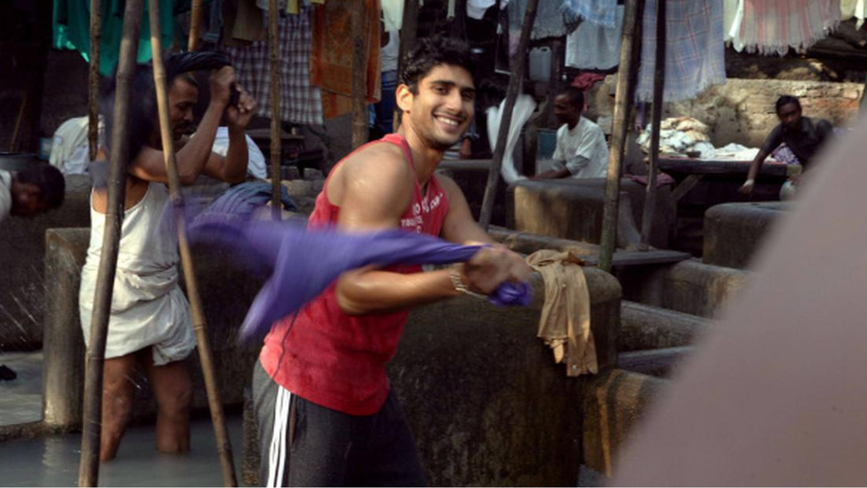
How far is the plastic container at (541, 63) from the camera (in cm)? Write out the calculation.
Endpoints: (540, 46), (539, 81)
Actual size ≈ 39.1 cm
Apparent size = √((540 − 539)² + (81 − 46)²) = 35 px
Focal length ≈ 1370 px
Distance from the camera = focal length × actual size ÷ apparent size = 1370 × 39.1 ÷ 35 = 1530.5 cm
